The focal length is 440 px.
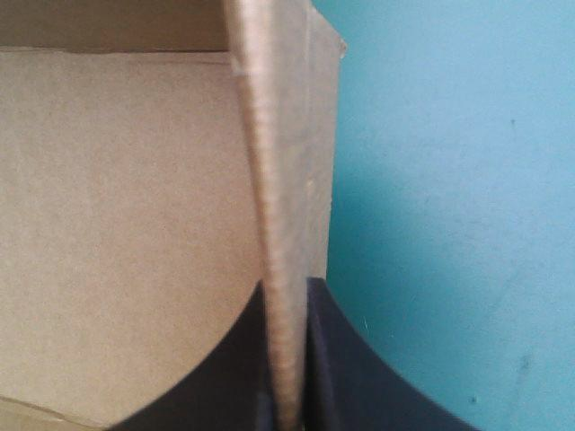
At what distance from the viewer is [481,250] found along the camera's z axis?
272 mm

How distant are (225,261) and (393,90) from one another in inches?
6.83

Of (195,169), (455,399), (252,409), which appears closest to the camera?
(252,409)

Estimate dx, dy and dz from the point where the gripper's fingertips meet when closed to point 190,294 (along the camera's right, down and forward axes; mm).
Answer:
(-43, 11, 69)

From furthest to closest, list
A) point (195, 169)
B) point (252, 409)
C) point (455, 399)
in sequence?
1. point (455, 399)
2. point (195, 169)
3. point (252, 409)

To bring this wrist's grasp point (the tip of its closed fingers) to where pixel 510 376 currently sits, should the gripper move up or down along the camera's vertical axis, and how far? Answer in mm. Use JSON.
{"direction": "down", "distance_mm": 75}

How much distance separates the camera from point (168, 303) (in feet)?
0.636

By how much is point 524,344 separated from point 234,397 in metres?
0.250

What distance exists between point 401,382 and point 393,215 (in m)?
0.222

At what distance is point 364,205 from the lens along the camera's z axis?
0.295m

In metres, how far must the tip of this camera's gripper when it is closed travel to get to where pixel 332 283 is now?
0.181

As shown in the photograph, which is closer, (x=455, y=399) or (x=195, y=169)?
(x=195, y=169)

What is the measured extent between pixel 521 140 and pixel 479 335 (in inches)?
4.71

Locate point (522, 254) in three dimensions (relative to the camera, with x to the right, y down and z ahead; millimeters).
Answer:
(139, 35, 265)

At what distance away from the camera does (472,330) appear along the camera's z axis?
0.271m

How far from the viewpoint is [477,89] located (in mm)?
276

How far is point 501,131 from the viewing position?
0.271 metres

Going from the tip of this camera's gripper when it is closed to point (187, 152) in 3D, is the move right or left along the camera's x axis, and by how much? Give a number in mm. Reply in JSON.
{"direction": "left", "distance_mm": 42}

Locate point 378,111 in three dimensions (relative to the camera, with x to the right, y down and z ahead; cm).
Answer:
(6.1, -5.5, 29.5)

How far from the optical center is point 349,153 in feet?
0.985

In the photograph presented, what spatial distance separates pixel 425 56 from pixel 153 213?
0.201 m

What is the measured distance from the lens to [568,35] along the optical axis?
26.1 centimetres

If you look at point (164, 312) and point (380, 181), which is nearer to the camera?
point (164, 312)

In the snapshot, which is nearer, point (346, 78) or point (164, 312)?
point (164, 312)

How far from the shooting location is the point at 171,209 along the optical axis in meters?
0.187

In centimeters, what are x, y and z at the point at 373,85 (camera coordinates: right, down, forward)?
(5.8, -7.3, 29.7)

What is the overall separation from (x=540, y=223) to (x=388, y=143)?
3.96 inches
